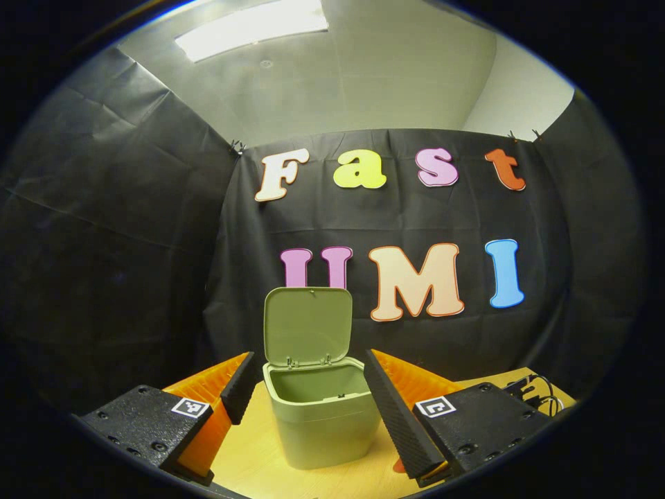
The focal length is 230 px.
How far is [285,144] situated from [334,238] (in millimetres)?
678

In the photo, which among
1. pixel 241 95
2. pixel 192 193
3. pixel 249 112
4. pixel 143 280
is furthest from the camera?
pixel 249 112

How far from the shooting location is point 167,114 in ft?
1.641

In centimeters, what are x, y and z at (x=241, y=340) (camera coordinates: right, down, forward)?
(-40.4, 46.7, 86.0)

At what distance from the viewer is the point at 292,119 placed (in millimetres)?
2051

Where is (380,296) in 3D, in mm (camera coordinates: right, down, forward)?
(173, 190, 760)

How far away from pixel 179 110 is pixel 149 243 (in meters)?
0.617

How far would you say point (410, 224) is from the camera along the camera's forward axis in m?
0.800

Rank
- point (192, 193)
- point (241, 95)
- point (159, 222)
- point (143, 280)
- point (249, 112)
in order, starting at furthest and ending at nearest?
1. point (249, 112)
2. point (241, 95)
3. point (192, 193)
4. point (159, 222)
5. point (143, 280)

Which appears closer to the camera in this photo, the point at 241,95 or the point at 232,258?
the point at 232,258

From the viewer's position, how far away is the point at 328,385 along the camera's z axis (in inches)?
16.50

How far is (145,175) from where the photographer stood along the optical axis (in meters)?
0.477

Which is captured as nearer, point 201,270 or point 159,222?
point 159,222

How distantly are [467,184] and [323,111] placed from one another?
6.289 ft

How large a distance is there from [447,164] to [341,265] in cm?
69.1

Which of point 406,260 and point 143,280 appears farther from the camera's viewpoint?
point 406,260

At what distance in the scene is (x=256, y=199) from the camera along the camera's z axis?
3.220 feet

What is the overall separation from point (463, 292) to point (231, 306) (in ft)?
3.101

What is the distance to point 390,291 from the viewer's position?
2.474 ft

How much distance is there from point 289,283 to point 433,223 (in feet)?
2.046

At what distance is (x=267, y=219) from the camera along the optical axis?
3.100 feet

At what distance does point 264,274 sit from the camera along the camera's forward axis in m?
0.902

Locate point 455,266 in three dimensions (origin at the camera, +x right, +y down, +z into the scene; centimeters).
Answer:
(44.6, 6.6, 71.1)
